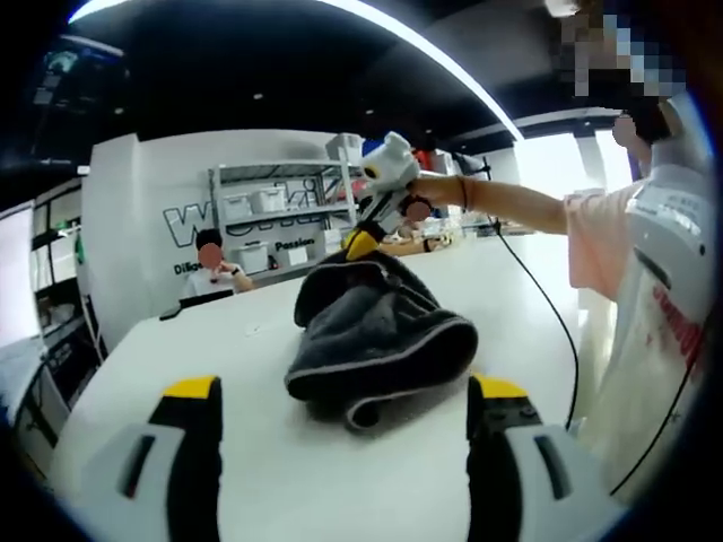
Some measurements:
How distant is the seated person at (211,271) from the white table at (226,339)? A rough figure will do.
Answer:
1.4 m
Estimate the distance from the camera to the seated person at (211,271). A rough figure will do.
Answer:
1.6 m
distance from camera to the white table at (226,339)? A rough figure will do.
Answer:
0.5 m
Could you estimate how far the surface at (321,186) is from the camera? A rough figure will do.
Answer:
3.6 m
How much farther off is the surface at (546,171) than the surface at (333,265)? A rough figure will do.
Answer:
3.5 m
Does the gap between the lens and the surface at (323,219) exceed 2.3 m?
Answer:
yes
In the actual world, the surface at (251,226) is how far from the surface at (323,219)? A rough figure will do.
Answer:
1.2 m
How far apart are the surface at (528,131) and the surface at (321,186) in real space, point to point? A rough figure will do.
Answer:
5.0 m
